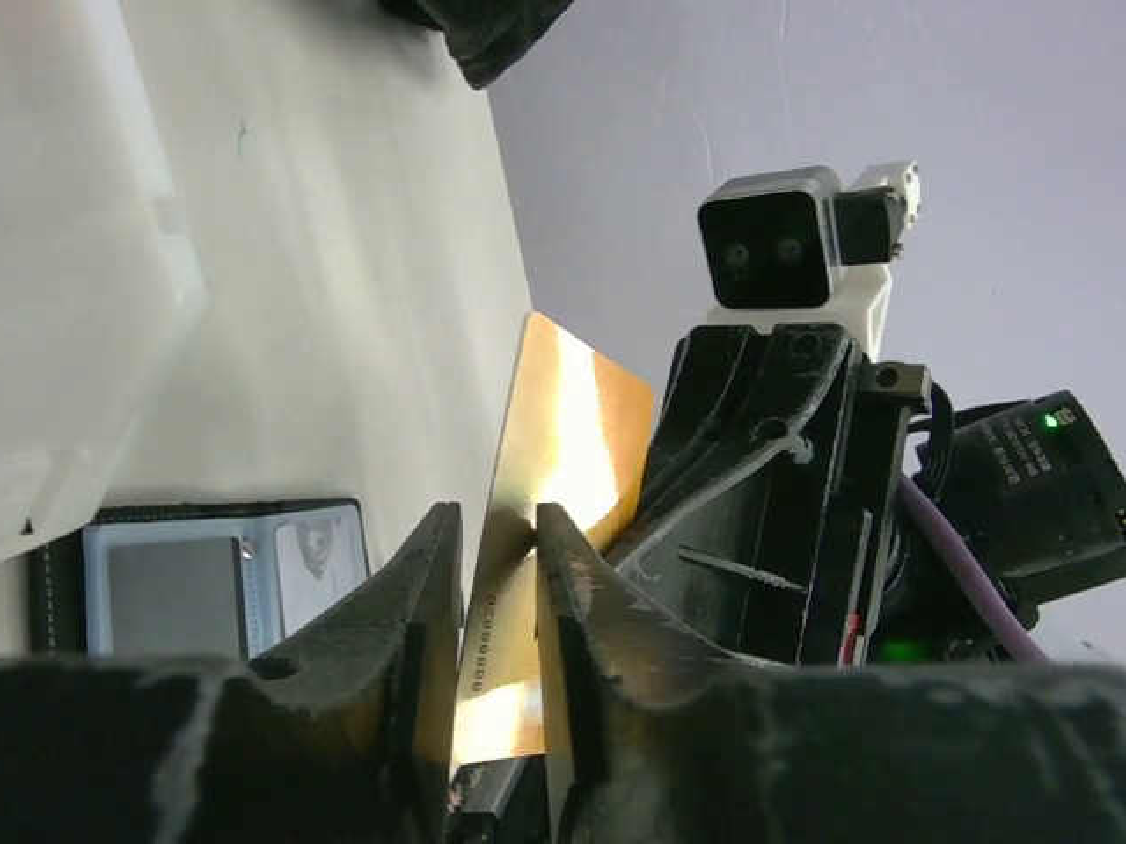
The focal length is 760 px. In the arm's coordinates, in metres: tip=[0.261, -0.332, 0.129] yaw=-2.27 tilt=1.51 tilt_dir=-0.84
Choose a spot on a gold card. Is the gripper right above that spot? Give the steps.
Gold card: at (576, 431)
Spot straight below the gripper: (64, 593)
Gap right in the image: about 0.006 m
Gap up in the image: about 0.021 m
Image right, in the arm's axes = (cos(yaw), sin(yaw)) = (cos(-2.27), sin(-2.27)) = (-0.644, -0.765)
Image up, in the arm's axes = (-sin(yaw), cos(yaw)) = (0.765, -0.644)
Move = gap right * image right + gap up * image up = 0.006 * (-0.644, -0.765) + 0.021 * (0.765, -0.644) = (0.012, -0.018) m
Goal = tip + move = (0.261, -0.332) + (0.012, -0.018) = (0.273, -0.350) m
Length of the move = sqrt(0.012^2 + (-0.018)^2) = 0.022 m
Lined up (within 0.02 m)? 0.022 >= 0.02, so no
